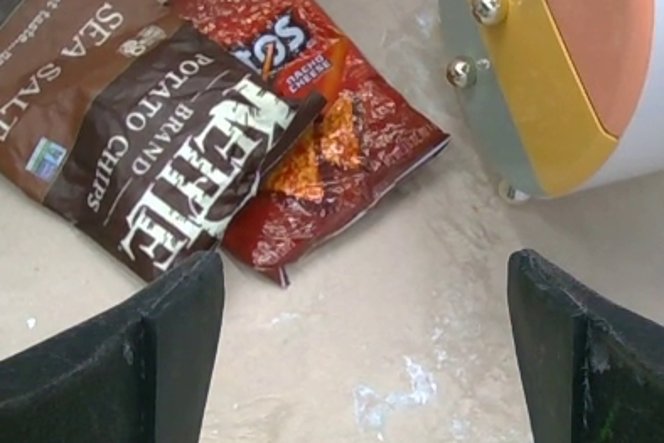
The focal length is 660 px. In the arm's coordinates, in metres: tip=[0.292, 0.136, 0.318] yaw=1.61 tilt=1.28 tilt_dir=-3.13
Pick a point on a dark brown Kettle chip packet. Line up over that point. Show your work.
Dark brown Kettle chip packet: pixel (91, 95)
Going straight down, the gripper lands at: (321, 394)
Gap right in the image ≈ -0.159 m
Gap up in the image ≈ 0.184 m
Image right, in the arm's axes = (cos(yaw), sin(yaw)) = (cos(1.61), sin(1.61)) = (-0.039, 0.999)
Image up, in the arm's axes = (-sin(yaw), cos(yaw)) = (-0.999, -0.039)
Move = gap right × image right + gap up × image up = -0.159 × (-0.039, 0.999) + 0.184 × (-0.999, -0.039) = (-0.178, -0.166) m
New position = tip + move = (0.292, 0.136) + (-0.178, -0.166) = (0.114, -0.030) m
Distance to move = √((-0.178)² + (-0.166)²) = 0.243 m
Already lined up (within 0.02 m)? 0.243 ≥ 0.02, so no
